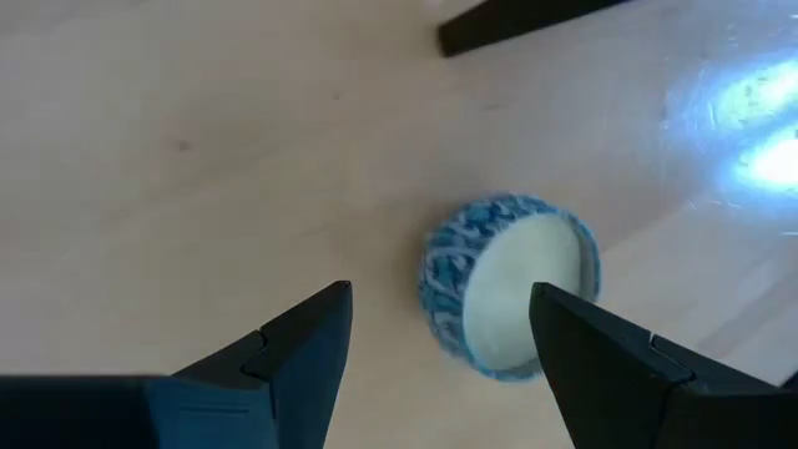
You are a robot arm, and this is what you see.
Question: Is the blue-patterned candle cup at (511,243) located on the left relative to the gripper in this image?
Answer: No.

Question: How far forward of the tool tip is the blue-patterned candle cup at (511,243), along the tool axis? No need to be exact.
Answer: Close to 2 cm.

